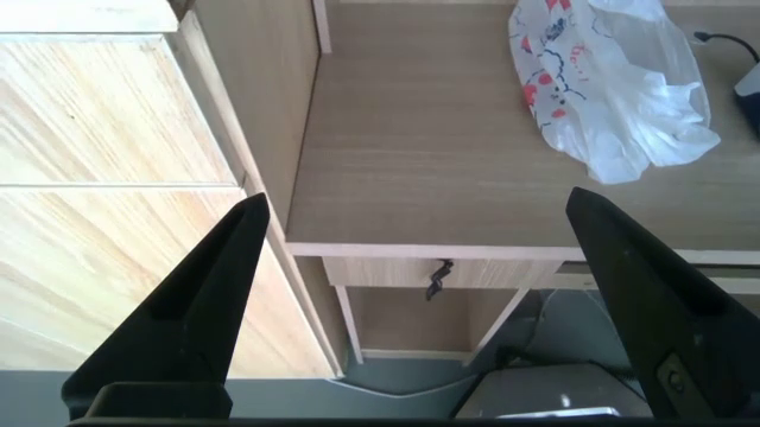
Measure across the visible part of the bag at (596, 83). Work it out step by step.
Actual size ≈ 22.3 cm
Endpoints: (530, 105), (691, 54)
Apparent size = √((691 − 530)² + (105 − 54)²) = 169 px
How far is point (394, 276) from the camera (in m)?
0.487
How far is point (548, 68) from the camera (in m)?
0.464
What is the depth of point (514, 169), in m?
0.455
